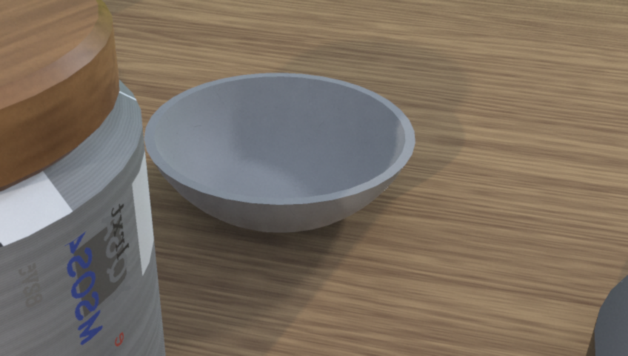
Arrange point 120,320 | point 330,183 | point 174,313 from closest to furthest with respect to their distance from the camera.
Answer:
point 120,320, point 174,313, point 330,183

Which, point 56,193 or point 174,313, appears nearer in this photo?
point 56,193

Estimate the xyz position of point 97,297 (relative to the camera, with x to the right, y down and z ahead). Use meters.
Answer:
(-0.035, 0.019, 0.124)

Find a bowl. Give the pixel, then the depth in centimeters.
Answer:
(279, 149), 27.1 centimeters

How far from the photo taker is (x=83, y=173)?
117 mm

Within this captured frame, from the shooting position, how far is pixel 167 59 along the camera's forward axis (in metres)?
0.34

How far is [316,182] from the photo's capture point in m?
0.25

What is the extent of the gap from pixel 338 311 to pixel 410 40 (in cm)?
19.7

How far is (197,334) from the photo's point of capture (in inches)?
7.83

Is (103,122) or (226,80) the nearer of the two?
(103,122)

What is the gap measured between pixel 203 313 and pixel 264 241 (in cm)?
3.5

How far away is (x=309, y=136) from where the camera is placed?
272mm

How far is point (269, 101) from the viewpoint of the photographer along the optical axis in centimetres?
27.4

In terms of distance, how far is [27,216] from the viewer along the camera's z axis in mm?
109

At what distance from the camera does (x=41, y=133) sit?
10.7 cm

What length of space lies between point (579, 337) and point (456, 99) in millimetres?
138

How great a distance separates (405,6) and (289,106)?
16.2cm

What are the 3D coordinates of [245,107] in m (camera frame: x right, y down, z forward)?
(-0.024, -0.025, 0.272)
